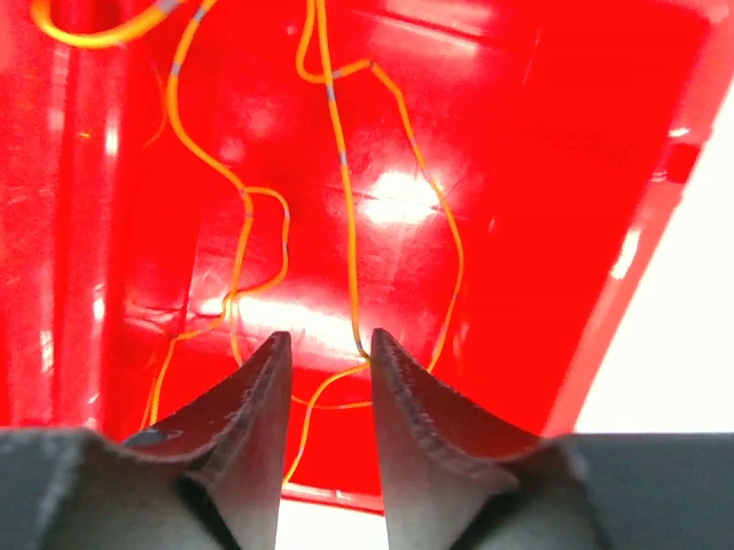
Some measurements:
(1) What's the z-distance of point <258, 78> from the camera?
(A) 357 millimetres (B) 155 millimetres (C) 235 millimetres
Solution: B
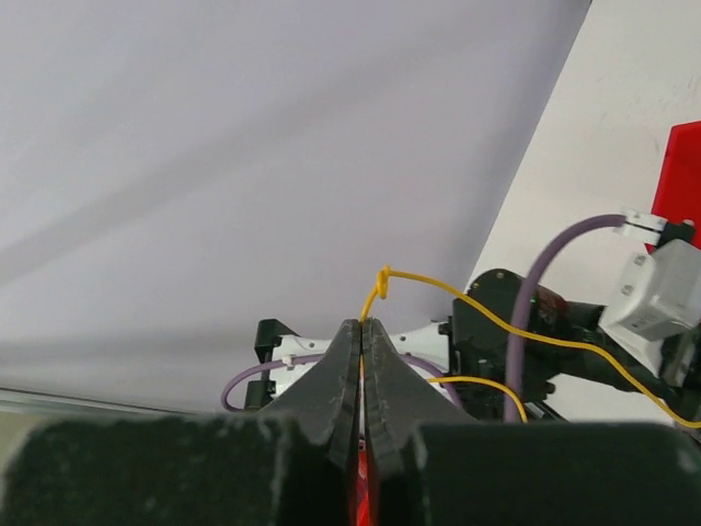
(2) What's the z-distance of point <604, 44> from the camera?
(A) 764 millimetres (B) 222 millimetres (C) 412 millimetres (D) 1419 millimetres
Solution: A
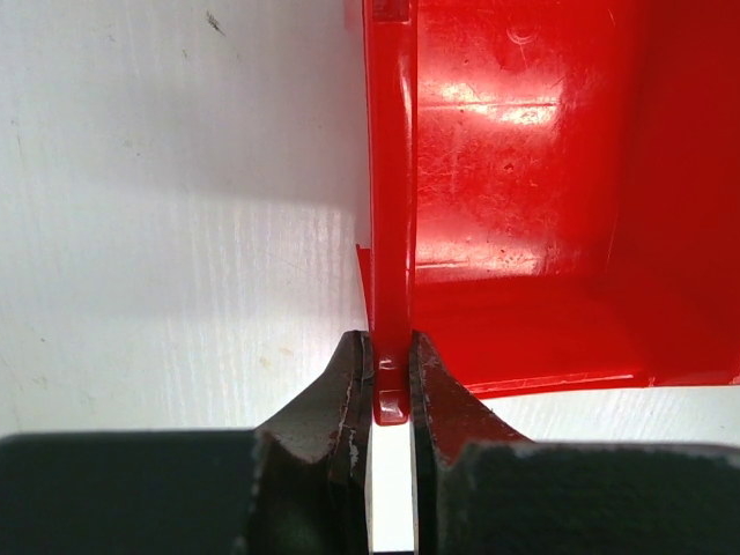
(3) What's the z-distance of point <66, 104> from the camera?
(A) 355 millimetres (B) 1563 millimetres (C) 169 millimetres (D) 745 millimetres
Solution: C
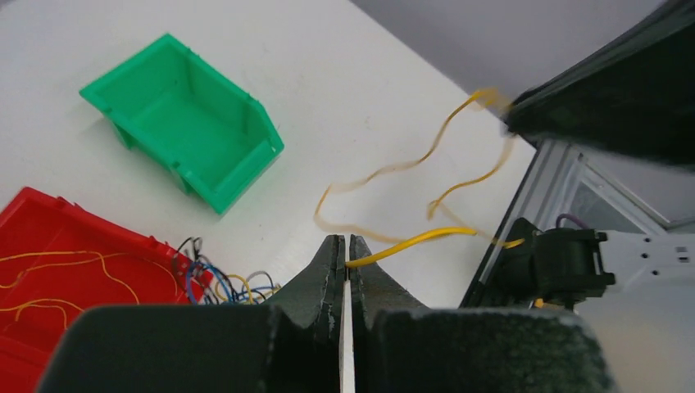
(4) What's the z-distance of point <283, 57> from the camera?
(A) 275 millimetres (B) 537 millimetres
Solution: B
